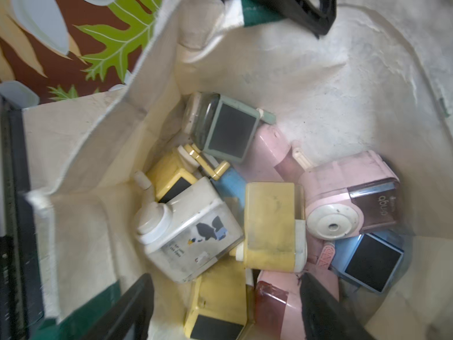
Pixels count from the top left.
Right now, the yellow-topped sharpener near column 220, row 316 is 10.3 cm from the gripper tips.
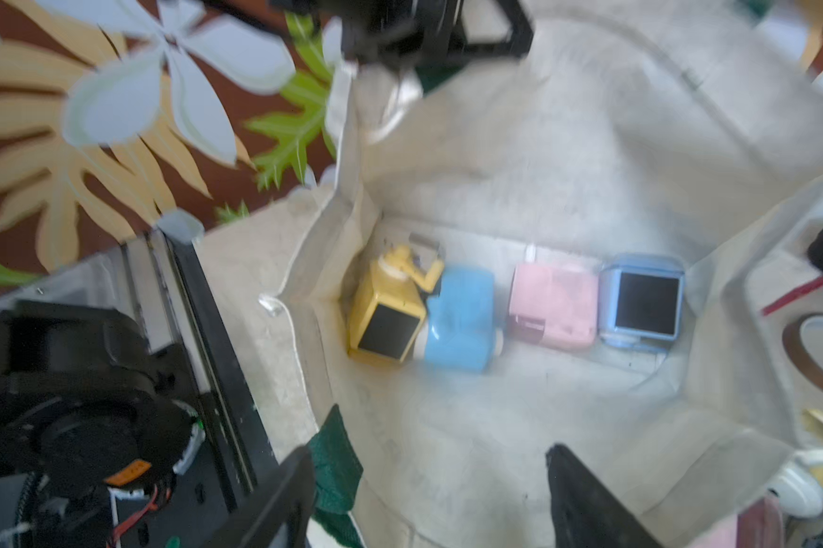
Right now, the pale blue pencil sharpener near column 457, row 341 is 17.4 cm from the gripper tips.
